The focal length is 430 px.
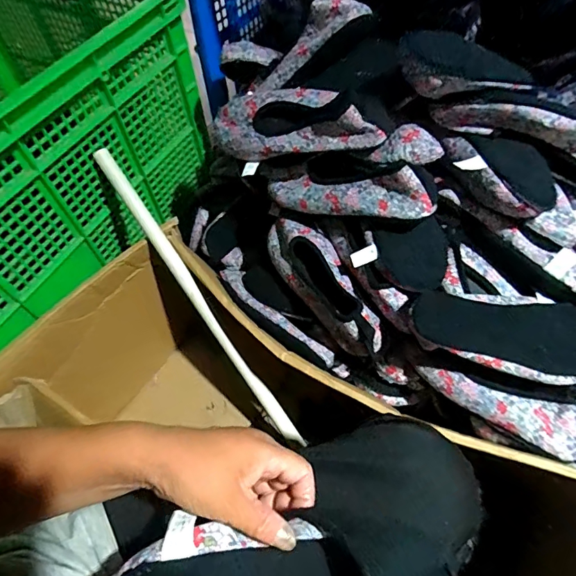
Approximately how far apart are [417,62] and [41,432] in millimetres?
564

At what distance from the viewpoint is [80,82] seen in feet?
1.956

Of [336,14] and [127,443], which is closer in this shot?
[127,443]

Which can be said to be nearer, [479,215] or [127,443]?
[127,443]

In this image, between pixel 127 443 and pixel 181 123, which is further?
pixel 181 123

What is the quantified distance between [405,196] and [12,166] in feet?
1.657

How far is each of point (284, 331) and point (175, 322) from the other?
1.052 feet

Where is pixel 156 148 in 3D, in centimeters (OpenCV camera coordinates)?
(-23.9, -25.3, 79.1)

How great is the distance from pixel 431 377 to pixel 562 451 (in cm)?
16.9

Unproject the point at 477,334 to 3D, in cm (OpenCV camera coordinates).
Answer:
(22.9, 5.6, 52.3)

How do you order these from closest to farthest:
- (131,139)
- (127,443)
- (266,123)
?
(127,443) → (266,123) → (131,139)

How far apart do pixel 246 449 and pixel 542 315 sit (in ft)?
1.414

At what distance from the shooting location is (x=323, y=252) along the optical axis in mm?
623

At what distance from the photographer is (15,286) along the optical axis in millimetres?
635

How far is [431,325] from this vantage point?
517 millimetres

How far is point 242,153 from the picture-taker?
0.608 m

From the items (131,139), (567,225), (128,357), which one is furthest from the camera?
(128,357)

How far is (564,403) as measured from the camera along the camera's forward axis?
1.761ft

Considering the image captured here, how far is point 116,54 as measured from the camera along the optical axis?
0.627 m

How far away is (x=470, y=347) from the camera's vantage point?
518 mm

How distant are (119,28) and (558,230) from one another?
2.139ft

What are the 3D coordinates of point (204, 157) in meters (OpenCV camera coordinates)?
(-0.177, -0.275, 0.917)

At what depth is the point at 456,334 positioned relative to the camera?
520 mm
